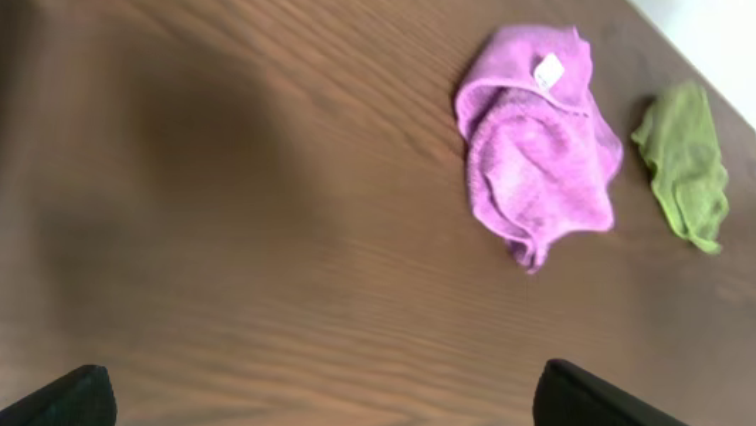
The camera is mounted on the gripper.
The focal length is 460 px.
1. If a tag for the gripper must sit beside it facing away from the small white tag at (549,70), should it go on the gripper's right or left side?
Left.
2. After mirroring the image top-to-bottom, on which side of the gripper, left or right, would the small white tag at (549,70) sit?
Right.
